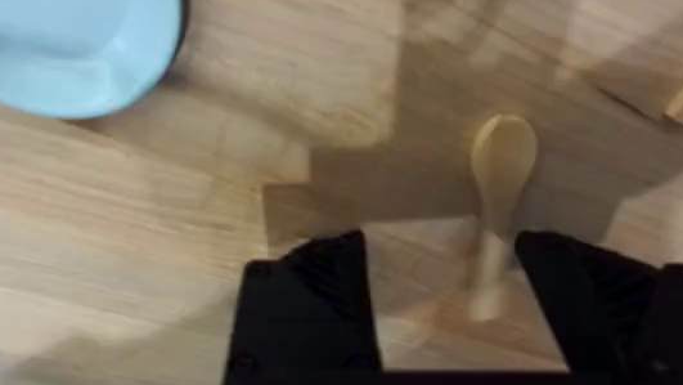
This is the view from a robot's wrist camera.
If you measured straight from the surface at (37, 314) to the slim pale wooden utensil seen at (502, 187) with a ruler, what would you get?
roughly 8.5 inches

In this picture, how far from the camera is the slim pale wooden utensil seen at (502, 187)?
It's 7.8 inches away.

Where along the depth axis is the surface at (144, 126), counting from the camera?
Roughly 6.6 inches from the viewpoint.

